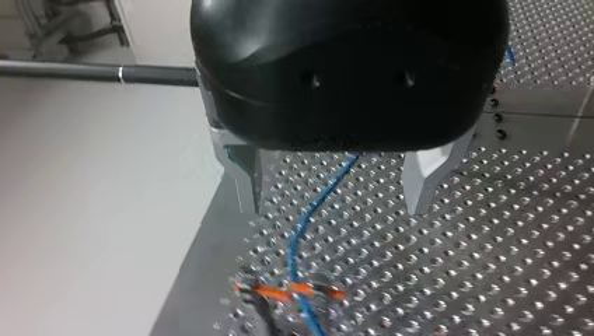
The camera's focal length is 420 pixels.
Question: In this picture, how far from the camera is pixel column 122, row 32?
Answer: Pixel column 122, row 32 sits about 214.2 cm away.

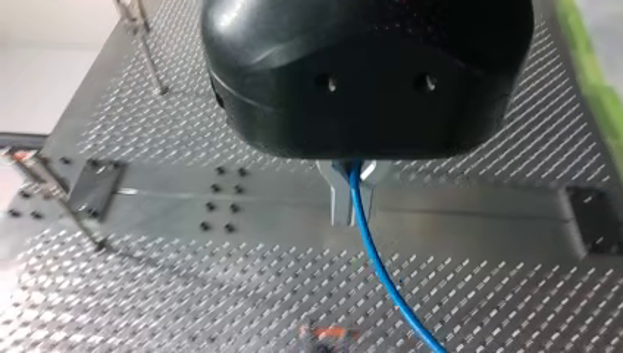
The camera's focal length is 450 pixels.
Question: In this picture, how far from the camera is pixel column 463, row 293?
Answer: Pixel column 463, row 293 sits about 48.8 cm away.

